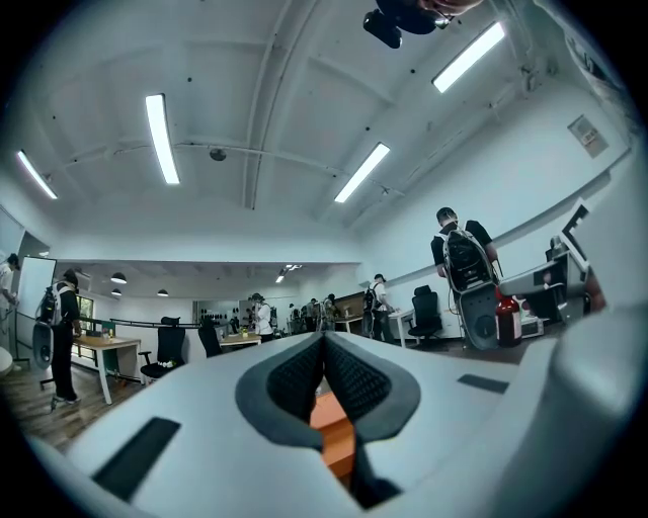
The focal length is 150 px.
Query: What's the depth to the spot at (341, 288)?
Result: Roughly 207 inches
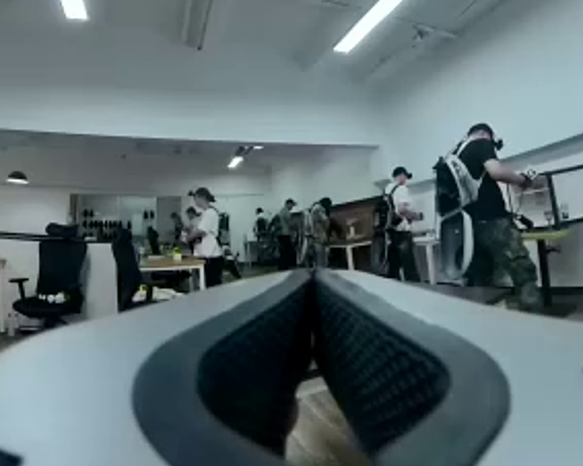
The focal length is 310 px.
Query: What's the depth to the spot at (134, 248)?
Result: Roughly 128 inches
